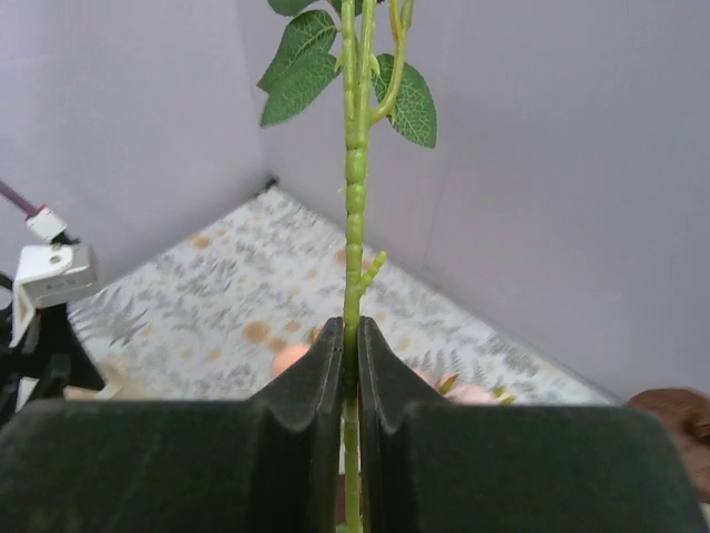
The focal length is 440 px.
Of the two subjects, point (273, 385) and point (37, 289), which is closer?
point (273, 385)

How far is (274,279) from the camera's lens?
0.717 meters

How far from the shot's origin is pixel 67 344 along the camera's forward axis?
1.252 feet

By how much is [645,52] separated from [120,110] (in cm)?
64.2

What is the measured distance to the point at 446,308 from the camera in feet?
2.234

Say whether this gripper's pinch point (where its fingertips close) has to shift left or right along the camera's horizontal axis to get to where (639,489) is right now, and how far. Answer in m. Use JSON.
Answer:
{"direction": "right", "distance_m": 0.021}

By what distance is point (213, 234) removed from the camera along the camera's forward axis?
2.575 ft

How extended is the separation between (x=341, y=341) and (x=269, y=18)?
2.197ft

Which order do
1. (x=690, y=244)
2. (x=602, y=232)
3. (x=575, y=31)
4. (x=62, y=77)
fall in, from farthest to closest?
(x=62, y=77), (x=602, y=232), (x=690, y=244), (x=575, y=31)

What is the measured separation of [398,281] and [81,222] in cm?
50.4

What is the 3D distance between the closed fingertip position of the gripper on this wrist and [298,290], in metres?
0.559

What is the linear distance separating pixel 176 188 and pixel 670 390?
769 mm

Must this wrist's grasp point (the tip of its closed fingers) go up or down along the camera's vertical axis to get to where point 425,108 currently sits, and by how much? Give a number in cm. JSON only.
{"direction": "up", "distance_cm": 7.0}

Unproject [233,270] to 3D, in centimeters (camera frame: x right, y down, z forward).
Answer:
(-20.3, -0.2, 72.8)

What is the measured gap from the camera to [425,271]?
72.1 cm

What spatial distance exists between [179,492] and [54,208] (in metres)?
0.738

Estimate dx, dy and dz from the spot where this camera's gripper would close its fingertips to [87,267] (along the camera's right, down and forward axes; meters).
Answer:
(-0.185, -0.022, 0.151)

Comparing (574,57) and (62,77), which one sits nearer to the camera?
(574,57)

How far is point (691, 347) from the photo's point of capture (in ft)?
1.565

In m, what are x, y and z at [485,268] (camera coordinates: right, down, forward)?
(0.187, -0.005, 0.629)

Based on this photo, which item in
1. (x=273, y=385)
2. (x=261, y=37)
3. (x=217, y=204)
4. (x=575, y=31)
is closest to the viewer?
(x=273, y=385)

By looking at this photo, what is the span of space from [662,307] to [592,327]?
0.305 ft

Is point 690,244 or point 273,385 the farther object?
point 690,244

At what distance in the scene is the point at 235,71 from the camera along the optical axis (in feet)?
2.405

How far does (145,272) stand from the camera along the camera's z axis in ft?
2.377

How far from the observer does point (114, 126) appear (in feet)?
2.065

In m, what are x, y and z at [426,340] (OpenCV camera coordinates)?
(0.105, 0.101, 0.641)
